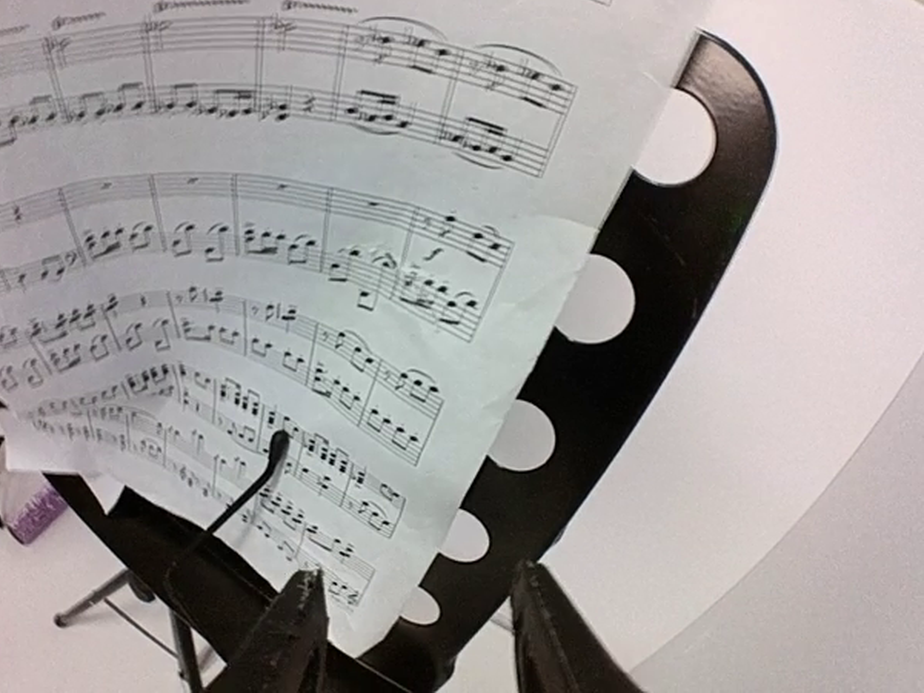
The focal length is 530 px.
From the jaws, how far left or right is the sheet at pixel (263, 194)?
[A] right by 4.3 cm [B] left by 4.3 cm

[B] left by 4.3 cm

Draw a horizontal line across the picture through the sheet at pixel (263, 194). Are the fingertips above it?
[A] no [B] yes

[A] no

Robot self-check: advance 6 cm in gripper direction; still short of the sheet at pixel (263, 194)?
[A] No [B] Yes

[B] Yes

